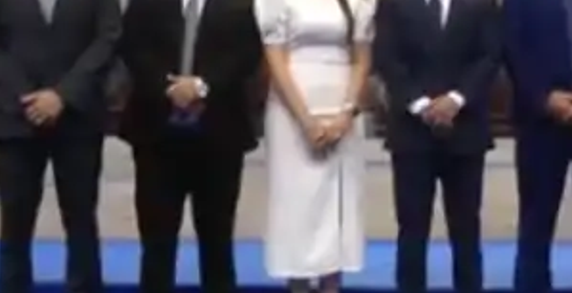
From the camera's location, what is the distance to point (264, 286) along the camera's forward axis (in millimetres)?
3877

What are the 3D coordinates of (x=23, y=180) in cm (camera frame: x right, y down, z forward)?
(-74, 10, 336)

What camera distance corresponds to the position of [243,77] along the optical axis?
11.2 ft

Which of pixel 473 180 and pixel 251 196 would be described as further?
pixel 251 196

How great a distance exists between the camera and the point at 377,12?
11.1 ft

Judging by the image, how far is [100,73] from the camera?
3311 millimetres

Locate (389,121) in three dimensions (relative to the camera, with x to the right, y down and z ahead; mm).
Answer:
(301, -72, 3362)

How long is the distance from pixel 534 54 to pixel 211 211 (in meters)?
1.05

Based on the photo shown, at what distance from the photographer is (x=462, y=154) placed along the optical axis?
330 cm

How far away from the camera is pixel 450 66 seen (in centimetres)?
332

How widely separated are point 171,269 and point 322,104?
0.65m

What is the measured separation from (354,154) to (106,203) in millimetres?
2403

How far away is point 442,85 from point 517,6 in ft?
1.06

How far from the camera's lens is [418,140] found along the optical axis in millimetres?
3315

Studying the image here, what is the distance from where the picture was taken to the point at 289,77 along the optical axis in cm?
335

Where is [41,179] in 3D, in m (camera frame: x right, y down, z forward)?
(-0.71, 0.09, 3.42)

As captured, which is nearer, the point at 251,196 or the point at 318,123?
the point at 318,123

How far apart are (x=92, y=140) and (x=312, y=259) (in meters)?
0.72

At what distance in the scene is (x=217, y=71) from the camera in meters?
3.39

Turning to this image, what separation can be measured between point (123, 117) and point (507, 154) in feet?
10.9
